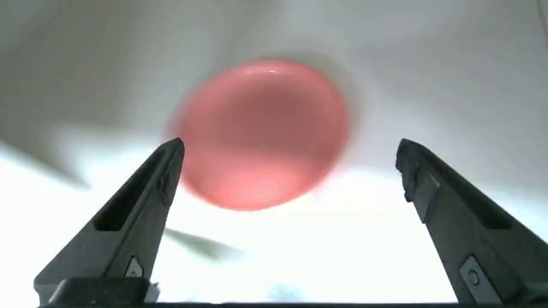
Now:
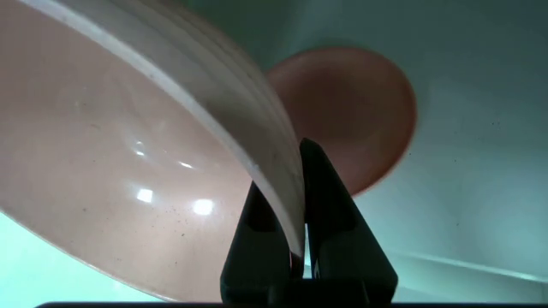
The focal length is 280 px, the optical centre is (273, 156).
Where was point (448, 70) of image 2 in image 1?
[378, 101]
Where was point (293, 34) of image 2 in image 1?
[250, 45]
